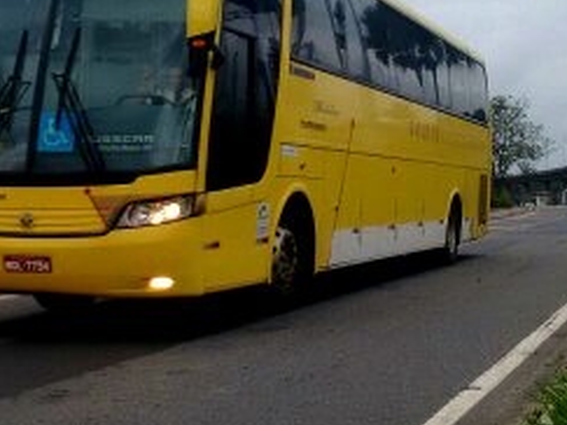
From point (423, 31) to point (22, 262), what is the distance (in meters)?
9.23

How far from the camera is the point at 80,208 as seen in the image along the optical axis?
888 cm

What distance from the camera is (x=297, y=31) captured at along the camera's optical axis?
11249 mm

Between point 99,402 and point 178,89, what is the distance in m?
3.02

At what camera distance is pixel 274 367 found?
8.12 m

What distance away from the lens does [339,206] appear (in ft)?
40.9

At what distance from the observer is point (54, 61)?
9.11 meters

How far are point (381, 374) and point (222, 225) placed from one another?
2.19 metres

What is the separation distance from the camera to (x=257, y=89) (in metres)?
10.1

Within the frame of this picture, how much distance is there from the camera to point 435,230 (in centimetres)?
1726

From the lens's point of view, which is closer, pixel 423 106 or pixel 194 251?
pixel 194 251

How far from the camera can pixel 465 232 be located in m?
19.5

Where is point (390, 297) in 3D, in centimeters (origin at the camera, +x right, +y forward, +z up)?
(114, 1313, -91)

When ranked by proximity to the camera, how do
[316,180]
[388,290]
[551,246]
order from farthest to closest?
[551,246], [388,290], [316,180]

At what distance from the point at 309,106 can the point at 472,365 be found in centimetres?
396

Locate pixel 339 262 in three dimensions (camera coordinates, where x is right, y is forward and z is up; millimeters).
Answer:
(572, 12575, -512)

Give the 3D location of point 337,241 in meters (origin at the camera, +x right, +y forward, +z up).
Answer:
(0.54, 12.43, -0.29)

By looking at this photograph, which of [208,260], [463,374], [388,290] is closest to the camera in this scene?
[463,374]

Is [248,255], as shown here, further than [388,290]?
No

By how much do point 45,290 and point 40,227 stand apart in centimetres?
48

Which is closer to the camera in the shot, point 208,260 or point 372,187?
point 208,260

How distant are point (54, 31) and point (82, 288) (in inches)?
76.6

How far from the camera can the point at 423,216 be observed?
16424 millimetres
